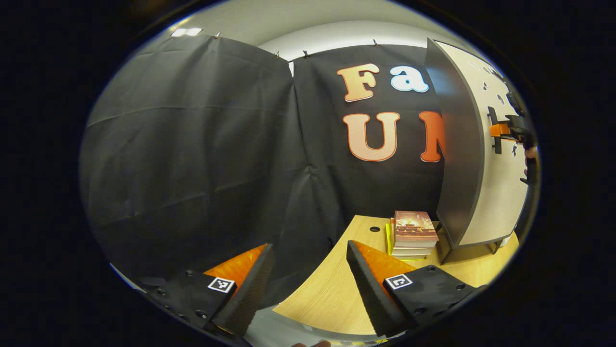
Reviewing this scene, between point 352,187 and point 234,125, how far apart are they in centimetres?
78.8

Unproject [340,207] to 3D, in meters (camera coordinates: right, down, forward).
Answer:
(0.238, 0.256, 1.060)

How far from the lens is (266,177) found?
2.511 feet

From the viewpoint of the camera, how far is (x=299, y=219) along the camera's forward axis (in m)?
0.94

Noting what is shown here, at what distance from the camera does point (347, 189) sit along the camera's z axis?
98.3 cm

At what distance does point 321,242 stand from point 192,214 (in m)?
0.91

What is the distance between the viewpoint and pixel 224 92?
0.52 metres

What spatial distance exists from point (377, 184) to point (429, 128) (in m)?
0.49

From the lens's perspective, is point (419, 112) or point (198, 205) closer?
point (198, 205)

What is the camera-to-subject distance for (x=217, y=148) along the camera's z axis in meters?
0.55

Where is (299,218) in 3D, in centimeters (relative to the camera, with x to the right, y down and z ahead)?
(-5.4, 30.6, 93.8)

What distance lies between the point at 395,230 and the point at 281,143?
743 mm

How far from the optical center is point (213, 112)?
50.4cm

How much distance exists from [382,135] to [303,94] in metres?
0.59

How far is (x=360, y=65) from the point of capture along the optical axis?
27.94 inches

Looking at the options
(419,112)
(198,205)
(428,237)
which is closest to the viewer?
(428,237)

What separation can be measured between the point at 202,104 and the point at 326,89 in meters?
0.76

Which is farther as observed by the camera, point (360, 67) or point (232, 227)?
point (360, 67)

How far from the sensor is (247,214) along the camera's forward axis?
0.69m

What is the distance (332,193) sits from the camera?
1.03 meters

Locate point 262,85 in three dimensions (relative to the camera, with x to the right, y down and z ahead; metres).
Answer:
(-0.250, -0.571, 0.688)

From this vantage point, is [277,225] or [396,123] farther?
[277,225]

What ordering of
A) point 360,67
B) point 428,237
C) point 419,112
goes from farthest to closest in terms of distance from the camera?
1. point 360,67
2. point 419,112
3. point 428,237
